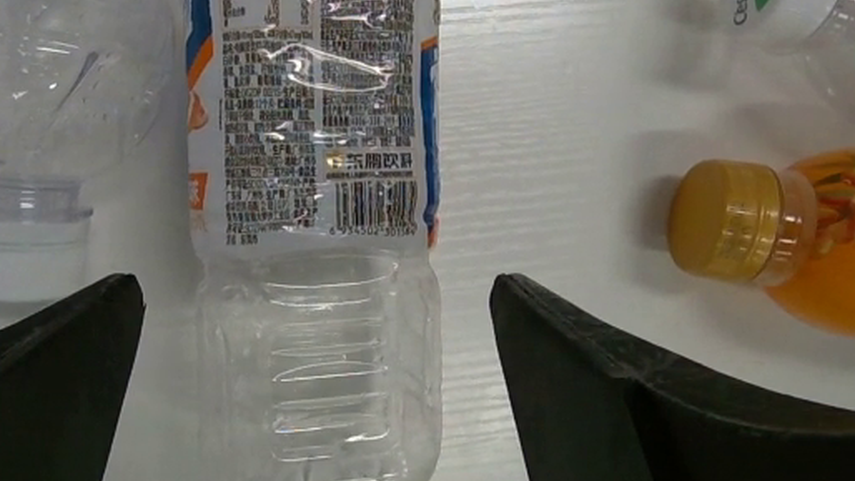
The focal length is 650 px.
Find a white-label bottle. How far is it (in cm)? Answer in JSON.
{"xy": [310, 140], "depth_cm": 14.6}
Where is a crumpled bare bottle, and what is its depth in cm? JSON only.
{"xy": [54, 7], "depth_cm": 15.2}
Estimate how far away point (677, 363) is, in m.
0.091
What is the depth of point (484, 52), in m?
0.219
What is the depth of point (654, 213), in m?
0.234
